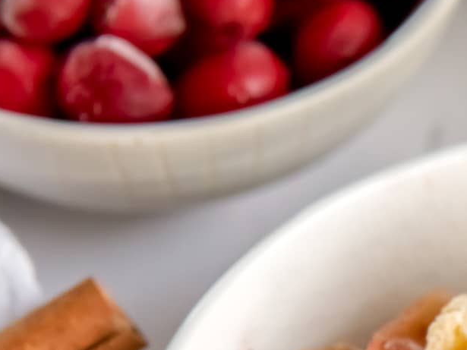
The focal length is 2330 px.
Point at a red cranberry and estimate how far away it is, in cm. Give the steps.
Location: (112, 83)
Edge pixels: (60, 70), (174, 99)
Size in pixels = √((174 − 60)² + (99 − 70)²) = 118 px
Physical size ≈ 2.0 cm
Depth = focal length × physical size / size in pixels = 2330 × 2.0 / 118 = 39.5 cm
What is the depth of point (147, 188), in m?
0.409
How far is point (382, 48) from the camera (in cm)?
41.3
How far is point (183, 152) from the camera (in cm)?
39.9
